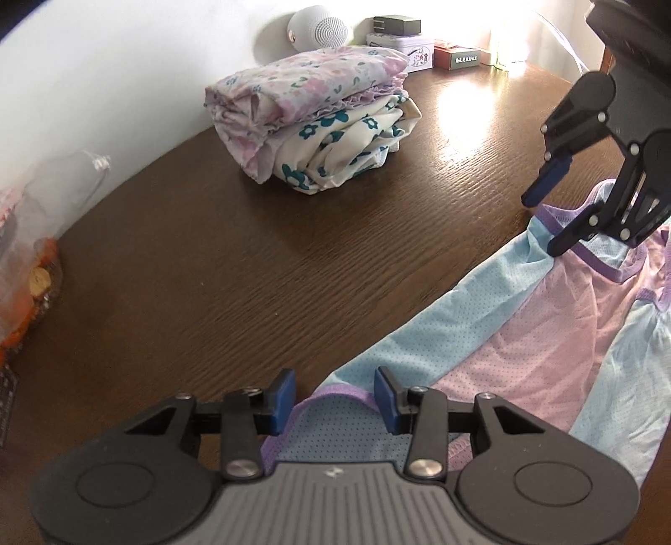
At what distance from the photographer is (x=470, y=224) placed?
0.731ft

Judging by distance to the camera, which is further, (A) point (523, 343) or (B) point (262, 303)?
(B) point (262, 303)

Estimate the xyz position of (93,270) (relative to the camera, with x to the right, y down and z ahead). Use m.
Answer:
(-0.242, -0.032, 0.243)

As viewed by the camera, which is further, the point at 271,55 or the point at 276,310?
the point at 271,55

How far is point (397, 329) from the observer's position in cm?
18.0

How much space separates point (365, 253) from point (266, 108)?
12.3cm

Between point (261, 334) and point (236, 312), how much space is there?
26mm

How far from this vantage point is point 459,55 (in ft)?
1.25

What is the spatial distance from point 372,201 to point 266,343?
5.48 inches

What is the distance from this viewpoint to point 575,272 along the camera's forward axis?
7.24 inches

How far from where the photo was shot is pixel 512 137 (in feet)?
0.94

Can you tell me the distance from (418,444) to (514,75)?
669 mm

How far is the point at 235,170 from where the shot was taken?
28.5cm

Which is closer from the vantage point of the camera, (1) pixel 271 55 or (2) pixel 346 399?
(2) pixel 346 399

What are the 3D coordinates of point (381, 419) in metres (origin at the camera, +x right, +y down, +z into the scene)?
(0.024, 0.062, 0.155)

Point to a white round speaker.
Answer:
(320, 29)

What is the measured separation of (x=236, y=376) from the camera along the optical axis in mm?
181

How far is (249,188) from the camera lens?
0.876 feet
